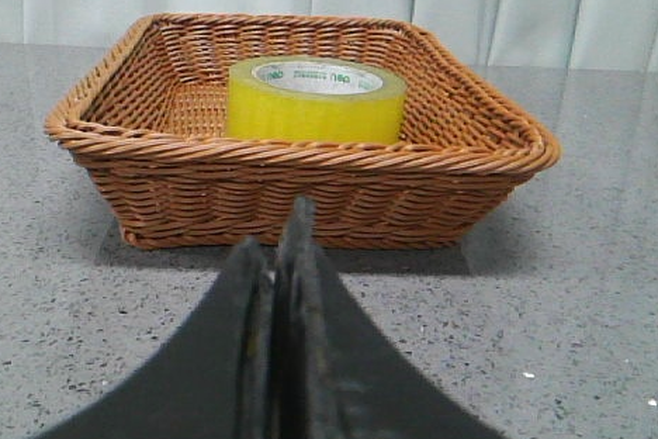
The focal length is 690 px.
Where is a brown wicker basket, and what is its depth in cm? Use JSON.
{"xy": [159, 187], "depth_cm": 31.3}
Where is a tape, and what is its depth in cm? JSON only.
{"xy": [284, 97], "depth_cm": 38.3}
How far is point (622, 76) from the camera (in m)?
0.785
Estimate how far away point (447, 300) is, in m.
0.316
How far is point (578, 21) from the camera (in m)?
0.795
